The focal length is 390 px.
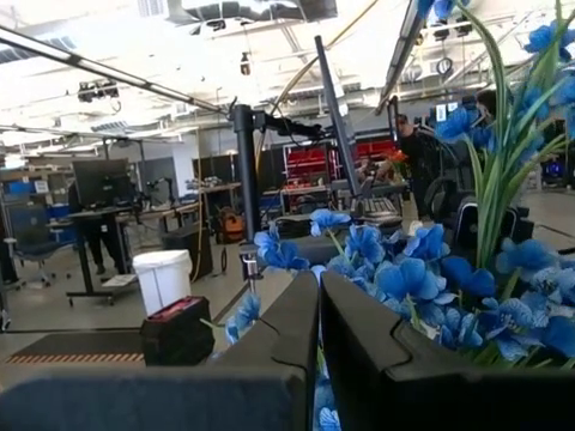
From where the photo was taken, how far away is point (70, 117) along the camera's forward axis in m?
5.011

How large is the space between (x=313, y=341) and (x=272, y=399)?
3.4 centimetres

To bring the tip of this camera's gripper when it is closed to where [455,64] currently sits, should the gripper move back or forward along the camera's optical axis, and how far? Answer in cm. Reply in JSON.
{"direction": "forward", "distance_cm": 494.3}

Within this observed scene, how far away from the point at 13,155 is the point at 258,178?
202.99 inches

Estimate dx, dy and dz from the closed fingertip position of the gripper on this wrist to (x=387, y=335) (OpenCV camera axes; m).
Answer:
(0.008, 0.001, -0.042)

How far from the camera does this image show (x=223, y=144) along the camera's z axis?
565.6 cm

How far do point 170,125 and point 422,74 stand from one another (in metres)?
3.420

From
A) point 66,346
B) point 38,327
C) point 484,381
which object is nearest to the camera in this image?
point 484,381

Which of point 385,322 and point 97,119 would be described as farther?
point 97,119

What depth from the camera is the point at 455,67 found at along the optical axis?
505.7cm

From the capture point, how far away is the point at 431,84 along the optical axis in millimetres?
5060

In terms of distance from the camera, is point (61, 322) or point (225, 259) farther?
point (225, 259)

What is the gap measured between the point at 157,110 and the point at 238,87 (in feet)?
3.772

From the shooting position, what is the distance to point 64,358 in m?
2.714

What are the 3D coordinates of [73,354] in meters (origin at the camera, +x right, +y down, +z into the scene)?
(-1.546, 1.009, 2.759)

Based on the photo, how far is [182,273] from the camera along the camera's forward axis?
3.005 m

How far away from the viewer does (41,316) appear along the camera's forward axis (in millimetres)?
3583

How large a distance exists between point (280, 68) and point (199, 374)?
216.89 inches

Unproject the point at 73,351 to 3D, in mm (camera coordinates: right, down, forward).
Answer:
(-1582, 1006, 2824)

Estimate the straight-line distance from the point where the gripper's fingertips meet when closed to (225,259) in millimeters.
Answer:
4745

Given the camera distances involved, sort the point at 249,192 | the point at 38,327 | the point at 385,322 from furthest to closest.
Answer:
the point at 38,327, the point at 249,192, the point at 385,322

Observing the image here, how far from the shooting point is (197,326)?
2.443 metres

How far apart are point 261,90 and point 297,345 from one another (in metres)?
5.451

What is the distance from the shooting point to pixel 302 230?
45.30 inches

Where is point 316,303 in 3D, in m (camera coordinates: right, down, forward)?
(0.006, 0.019, 0.083)

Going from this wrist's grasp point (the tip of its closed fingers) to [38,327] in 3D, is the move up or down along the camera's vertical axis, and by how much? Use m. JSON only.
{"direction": "down", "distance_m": 0.960}

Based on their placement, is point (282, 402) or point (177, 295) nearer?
point (282, 402)
